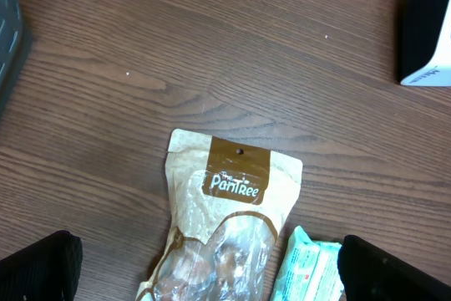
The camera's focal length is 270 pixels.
I'm trying to figure out which is farther from the gripper's fingertips, the white barcode scanner at [437, 40] or the teal packet at [309, 283]. Which is it?
Answer: The white barcode scanner.
Left or right: which way does the PanTree snack bag at [235, 180] travel to reach the white barcode scanner at [437, 40] in this shot?
Answer: Right.
Take the PanTree snack bag at [235, 180] as the reference point: in the frame, is the teal packet at [309, 283] up or down from it?
Answer: Down.
